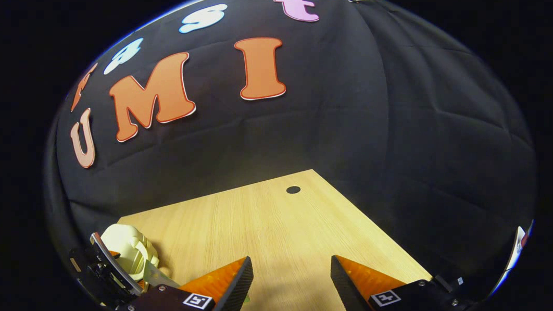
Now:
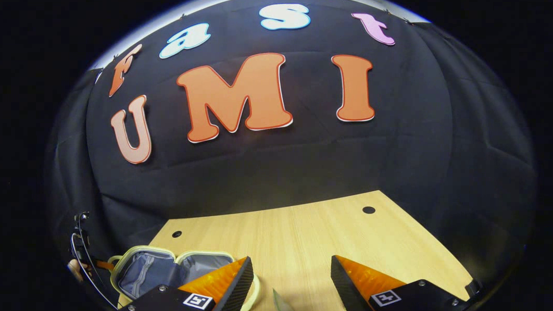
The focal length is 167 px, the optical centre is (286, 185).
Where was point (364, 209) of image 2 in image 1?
[288, 189]
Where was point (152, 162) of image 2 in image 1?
[97, 164]
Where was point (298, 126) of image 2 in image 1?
[203, 112]
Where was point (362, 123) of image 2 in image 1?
[271, 99]
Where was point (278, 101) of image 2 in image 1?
[181, 93]
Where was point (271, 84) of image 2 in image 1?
[175, 79]
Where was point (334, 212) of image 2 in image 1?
[254, 195]
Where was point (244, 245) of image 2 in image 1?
[170, 234]
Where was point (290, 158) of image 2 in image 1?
[201, 145]
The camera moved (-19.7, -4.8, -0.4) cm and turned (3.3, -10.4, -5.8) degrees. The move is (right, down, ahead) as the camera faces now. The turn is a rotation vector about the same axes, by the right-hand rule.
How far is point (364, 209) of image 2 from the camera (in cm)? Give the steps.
Match in image 1: (288, 189)
Lens distortion: too large to triangulate
Estimated depth ≈ 60.4 cm
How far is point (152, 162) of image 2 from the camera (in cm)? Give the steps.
Match in image 1: (97, 164)
Lens distortion: too large to triangulate
Estimated depth ≈ 51.0 cm
